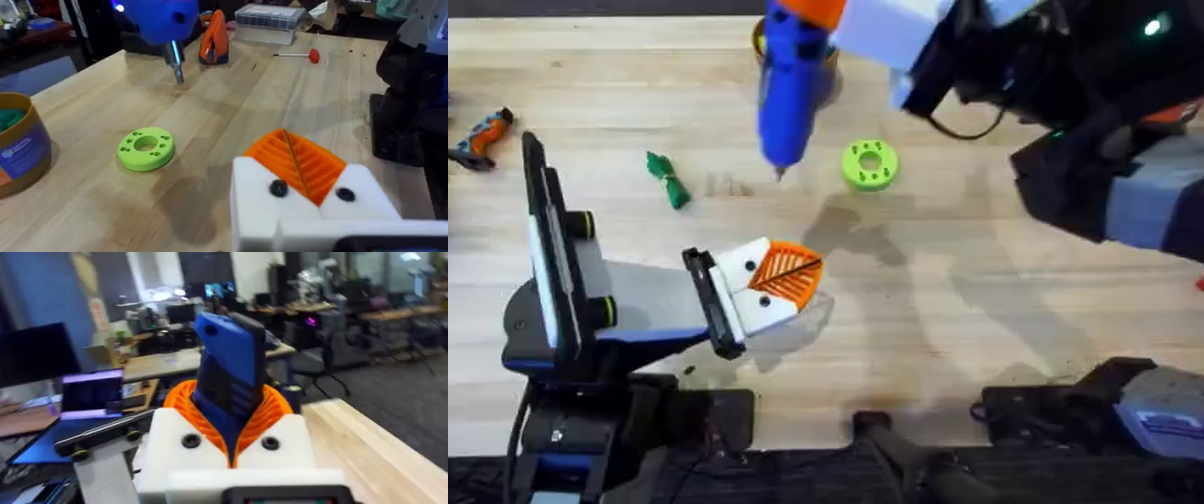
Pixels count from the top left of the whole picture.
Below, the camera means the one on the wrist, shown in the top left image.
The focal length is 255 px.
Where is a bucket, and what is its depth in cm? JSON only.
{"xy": [20, 151], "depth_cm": 33.3}
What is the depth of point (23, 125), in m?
0.330
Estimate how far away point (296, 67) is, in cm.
66.9
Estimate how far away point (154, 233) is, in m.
0.306
